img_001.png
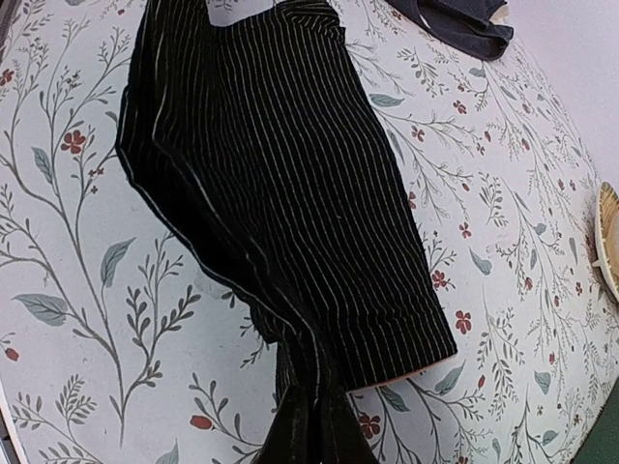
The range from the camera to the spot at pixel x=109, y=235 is 5.8 inches.
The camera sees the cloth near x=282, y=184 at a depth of 7.2 inches.
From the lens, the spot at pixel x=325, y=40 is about 8.8 inches away.
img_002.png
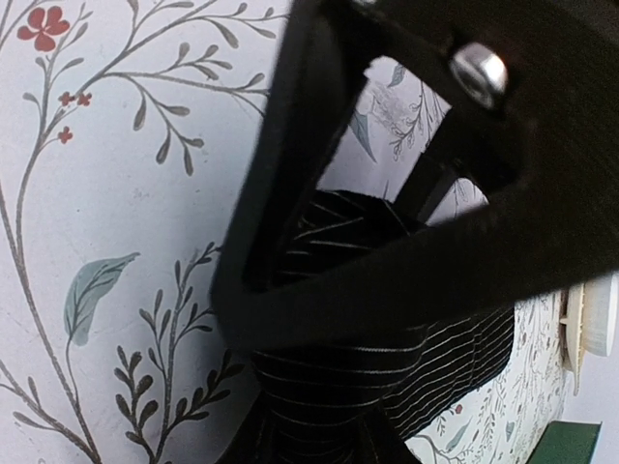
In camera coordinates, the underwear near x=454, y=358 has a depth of 4.4 inches.
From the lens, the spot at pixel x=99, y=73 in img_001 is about 6.6 inches away.
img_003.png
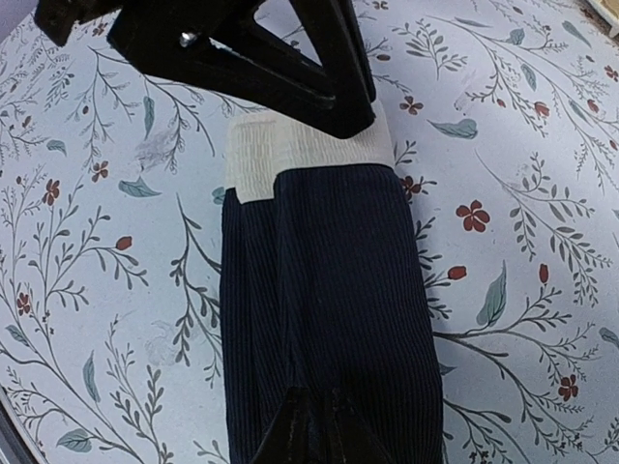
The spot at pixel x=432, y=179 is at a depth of 6.0 inches.
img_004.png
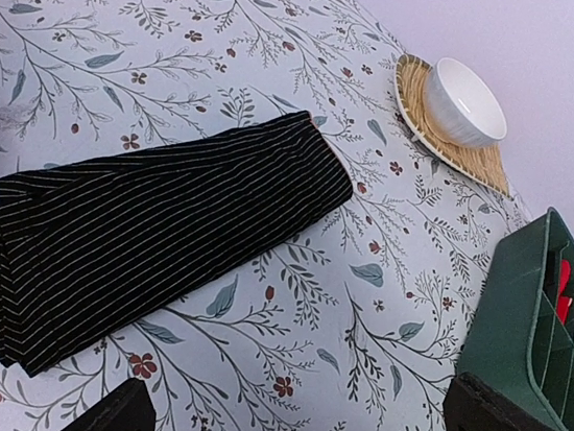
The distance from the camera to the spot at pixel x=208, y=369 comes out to 7.6 inches.
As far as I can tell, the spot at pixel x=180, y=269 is 7.8 inches from the camera.
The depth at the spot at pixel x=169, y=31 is 11.2 inches.
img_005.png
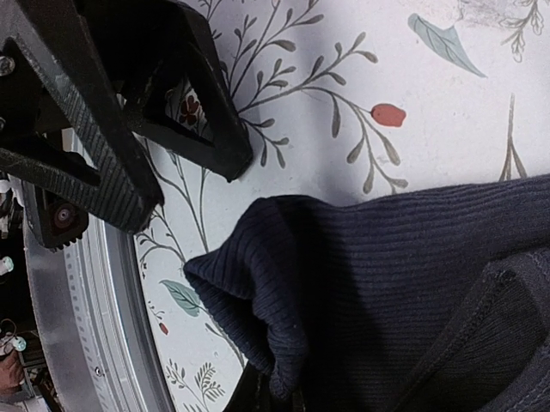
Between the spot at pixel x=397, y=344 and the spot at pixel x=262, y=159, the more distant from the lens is the spot at pixel x=262, y=159.
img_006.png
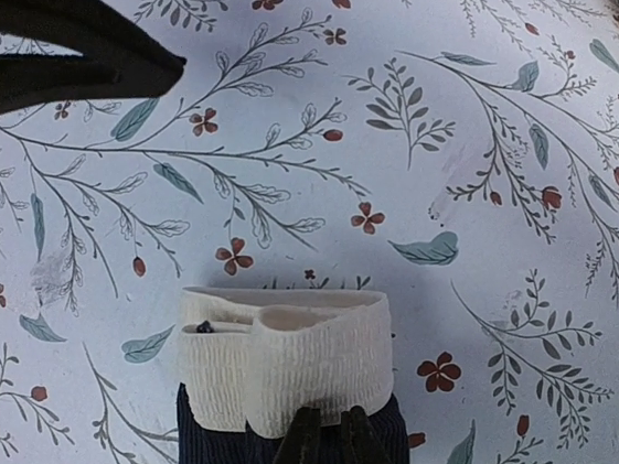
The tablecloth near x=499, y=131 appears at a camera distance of 6.1 inches.
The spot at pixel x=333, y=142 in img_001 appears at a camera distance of 7.8 inches.
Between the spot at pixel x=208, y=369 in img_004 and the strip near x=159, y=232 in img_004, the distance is 3.4 inches.
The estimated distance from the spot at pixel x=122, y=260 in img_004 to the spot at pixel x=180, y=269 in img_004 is 1.3 inches.
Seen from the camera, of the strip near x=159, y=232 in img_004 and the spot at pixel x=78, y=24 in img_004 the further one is the spot at pixel x=78, y=24 in img_004.
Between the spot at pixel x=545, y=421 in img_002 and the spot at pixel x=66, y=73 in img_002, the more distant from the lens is the spot at pixel x=545, y=421 in img_002.
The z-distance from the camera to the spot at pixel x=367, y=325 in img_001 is 6.4 inches.
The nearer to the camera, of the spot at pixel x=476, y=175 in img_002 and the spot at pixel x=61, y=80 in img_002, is the spot at pixel x=61, y=80 in img_002.
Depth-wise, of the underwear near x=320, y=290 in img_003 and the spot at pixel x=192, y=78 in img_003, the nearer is the spot at pixel x=192, y=78 in img_003.
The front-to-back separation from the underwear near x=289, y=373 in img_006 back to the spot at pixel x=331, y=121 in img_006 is 2.7 inches.
